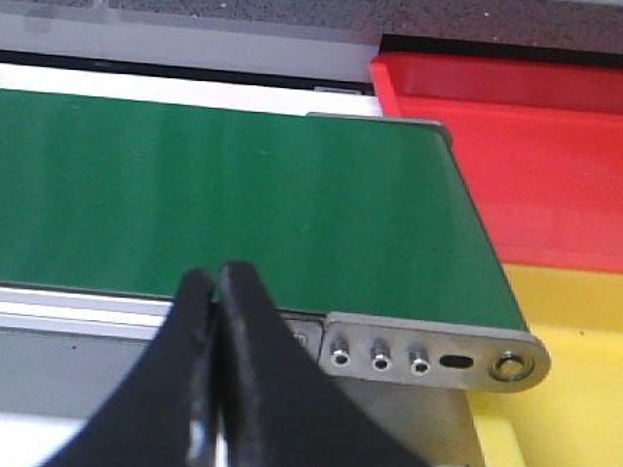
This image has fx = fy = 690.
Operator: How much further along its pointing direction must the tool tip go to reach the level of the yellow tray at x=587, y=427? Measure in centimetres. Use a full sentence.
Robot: For the fingertips to be even with the yellow tray at x=587, y=427, the arm must advance 13.6 centimetres.
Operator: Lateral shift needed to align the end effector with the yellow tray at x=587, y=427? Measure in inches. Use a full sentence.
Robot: In the left-right direction, the yellow tray at x=587, y=427 is displaced from the claw by 6.1 inches right.
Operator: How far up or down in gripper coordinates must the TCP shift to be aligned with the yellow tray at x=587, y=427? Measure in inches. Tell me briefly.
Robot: It's 5.9 inches down in the gripper's frame.
